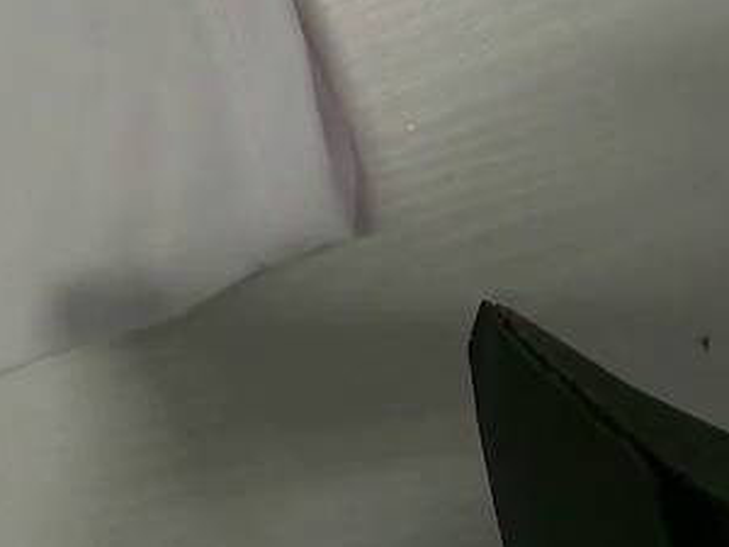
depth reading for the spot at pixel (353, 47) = 150 mm.
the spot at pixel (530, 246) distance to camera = 155 mm.
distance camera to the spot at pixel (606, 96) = 146 mm.
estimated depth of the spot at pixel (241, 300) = 167 mm.
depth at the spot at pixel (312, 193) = 159 mm.
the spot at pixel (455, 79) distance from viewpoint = 149 mm.
